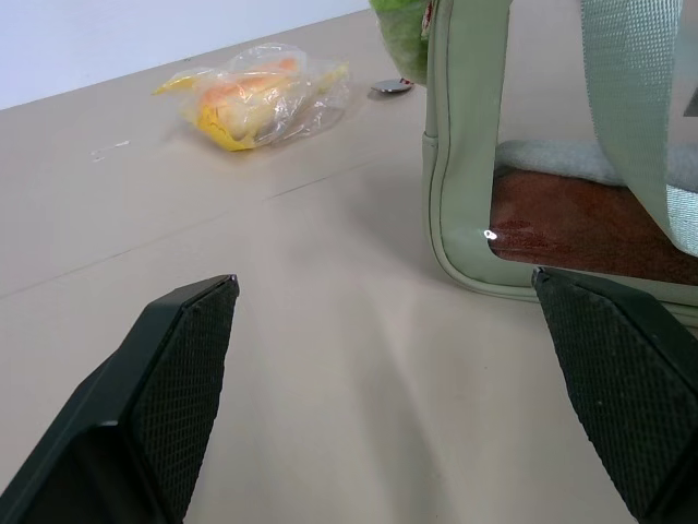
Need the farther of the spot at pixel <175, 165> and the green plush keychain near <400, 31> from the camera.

spot at pixel <175, 165>

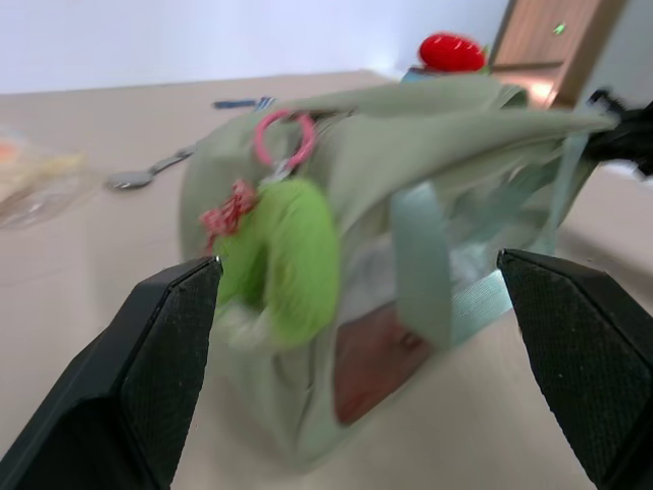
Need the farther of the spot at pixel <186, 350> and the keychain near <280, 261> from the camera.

keychain near <280, 261>

